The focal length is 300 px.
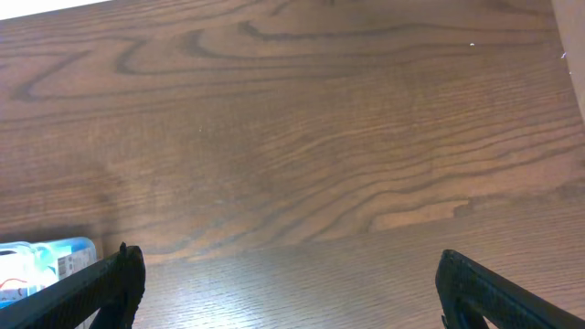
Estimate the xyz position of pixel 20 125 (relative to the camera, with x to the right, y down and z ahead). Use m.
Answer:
(-0.350, -0.049, 0.382)

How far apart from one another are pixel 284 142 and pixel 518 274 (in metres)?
0.313

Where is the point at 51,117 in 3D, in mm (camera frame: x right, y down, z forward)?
(-309, -60, 381)

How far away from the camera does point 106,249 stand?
0.363 m

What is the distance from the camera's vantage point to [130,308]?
0.287 ft

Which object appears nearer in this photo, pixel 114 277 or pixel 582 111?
pixel 114 277

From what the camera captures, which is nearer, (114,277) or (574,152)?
(114,277)

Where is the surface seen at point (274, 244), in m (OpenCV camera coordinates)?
(-0.018, 0.097, 0.354)

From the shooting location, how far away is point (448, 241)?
34.6cm

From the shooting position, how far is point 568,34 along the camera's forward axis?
35.8cm

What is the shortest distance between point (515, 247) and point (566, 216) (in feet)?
0.228

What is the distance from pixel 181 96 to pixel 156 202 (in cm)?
13.6

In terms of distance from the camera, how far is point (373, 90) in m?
0.364

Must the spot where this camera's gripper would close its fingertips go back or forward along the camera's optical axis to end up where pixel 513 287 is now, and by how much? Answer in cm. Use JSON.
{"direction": "back", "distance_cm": 2.5}

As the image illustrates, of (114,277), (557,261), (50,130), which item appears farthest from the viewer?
(50,130)

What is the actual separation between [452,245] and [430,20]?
0.276 m

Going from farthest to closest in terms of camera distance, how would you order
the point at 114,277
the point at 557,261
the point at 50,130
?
the point at 50,130 > the point at 557,261 > the point at 114,277

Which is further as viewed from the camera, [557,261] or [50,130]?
[50,130]

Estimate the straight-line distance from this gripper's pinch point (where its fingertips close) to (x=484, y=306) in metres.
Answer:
0.053

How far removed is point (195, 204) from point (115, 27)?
25.7cm

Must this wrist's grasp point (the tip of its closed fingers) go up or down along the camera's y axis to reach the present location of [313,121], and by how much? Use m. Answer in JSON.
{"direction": "up", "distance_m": 0.087}

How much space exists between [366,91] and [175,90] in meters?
0.241

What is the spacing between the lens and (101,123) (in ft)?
1.237

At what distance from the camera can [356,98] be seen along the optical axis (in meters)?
0.365

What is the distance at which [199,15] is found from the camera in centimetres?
38.3

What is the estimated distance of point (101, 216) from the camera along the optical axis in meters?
0.367

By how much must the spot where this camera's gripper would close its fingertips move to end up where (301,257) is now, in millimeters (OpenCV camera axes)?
(14, 77, 257)
